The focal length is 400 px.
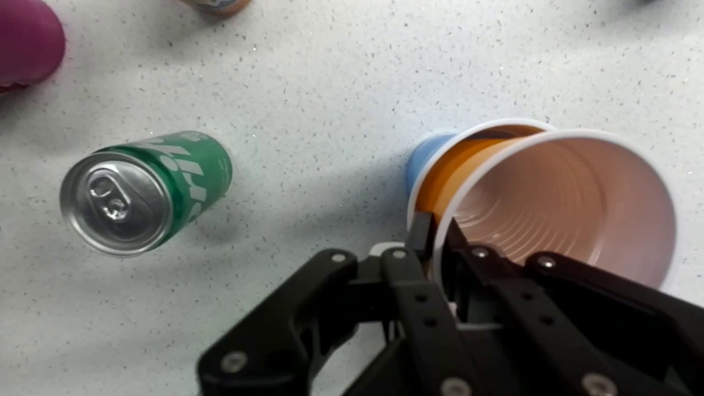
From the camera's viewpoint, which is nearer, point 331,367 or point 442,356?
point 442,356

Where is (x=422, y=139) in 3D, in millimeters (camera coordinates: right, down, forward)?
(51, -44, 304)

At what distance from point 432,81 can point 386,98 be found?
0.035 metres

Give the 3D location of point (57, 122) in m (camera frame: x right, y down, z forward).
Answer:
(-0.216, -0.055, 0.294)

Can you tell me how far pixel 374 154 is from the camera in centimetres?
30.6

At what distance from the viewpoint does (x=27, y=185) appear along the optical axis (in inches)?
11.98

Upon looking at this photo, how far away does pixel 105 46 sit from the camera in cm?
28.3

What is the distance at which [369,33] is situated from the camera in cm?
28.6

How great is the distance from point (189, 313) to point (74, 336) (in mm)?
99

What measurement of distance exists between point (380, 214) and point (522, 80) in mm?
144

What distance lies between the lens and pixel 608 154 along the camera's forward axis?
161 millimetres

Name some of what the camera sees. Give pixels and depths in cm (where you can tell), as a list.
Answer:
- blue cup (423, 154)
- orange cup (555, 200): 20.4 cm

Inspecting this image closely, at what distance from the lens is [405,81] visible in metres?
0.294

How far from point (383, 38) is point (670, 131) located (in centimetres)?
23.0

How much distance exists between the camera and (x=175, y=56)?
28.6 cm

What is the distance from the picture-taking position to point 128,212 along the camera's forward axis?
19.9cm

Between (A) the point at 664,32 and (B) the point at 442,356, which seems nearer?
(B) the point at 442,356
